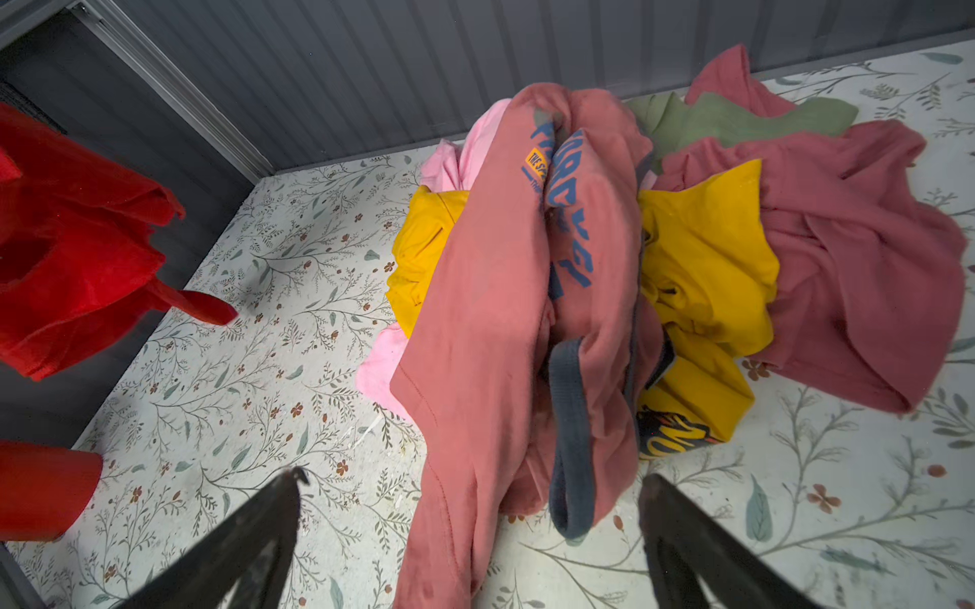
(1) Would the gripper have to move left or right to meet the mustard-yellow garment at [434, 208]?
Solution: Left.
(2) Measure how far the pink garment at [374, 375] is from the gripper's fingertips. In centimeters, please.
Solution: About 30.4 cm.
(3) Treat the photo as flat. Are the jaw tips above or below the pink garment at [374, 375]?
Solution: Below.
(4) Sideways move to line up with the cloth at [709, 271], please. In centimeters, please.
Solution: Right by 16.4 cm.
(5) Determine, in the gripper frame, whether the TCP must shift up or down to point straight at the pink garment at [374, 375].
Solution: Down.
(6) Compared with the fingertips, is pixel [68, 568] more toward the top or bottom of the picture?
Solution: Bottom.
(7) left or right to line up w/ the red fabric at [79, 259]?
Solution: Left.
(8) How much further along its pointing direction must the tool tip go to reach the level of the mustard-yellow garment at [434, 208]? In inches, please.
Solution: About 11.8 in.
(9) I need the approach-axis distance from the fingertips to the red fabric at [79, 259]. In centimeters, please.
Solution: About 20.6 cm.
